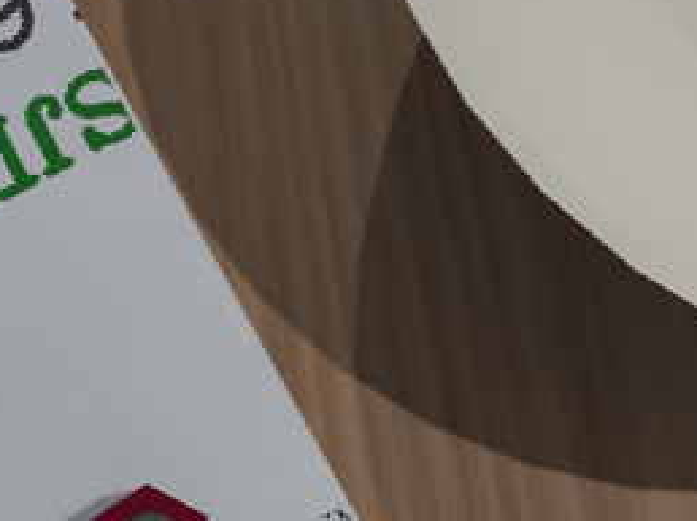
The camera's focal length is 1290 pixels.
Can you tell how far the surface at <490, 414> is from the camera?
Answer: approximately 20.5 centimeters
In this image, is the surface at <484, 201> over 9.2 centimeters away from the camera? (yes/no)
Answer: yes
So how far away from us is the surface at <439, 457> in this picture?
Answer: approximately 20.3 centimeters
